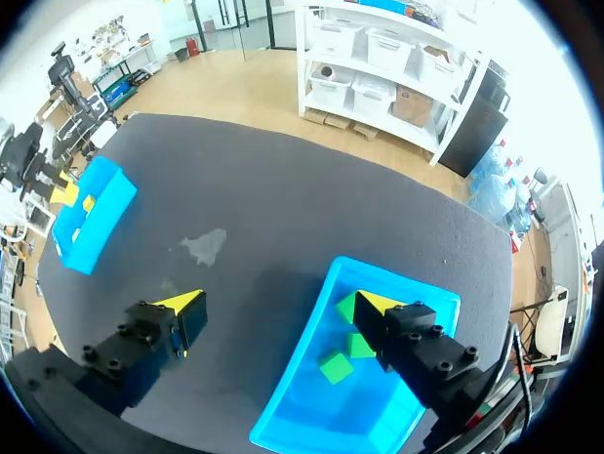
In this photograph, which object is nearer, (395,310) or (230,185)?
(395,310)

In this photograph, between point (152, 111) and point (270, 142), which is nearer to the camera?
point (270, 142)

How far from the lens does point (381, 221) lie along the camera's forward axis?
0.298m

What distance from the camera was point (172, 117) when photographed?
42.4 cm

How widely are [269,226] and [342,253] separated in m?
0.110

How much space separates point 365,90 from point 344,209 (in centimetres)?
117.1

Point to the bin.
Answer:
(397, 409)

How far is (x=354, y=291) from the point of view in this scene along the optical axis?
0.251 meters

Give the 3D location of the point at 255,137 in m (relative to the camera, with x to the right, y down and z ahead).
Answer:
(-0.091, -0.178, 0.373)

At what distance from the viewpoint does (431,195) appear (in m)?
0.319

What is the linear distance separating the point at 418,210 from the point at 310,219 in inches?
7.21

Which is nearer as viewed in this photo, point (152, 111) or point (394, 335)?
point (394, 335)

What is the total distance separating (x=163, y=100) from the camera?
173.7 cm

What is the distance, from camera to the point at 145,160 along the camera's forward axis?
356 mm

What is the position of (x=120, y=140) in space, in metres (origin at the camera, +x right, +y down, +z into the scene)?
(-0.544, -0.262, 0.398)

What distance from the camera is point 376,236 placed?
11.34 inches

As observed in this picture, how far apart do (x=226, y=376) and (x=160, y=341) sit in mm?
218

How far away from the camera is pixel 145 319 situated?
56mm
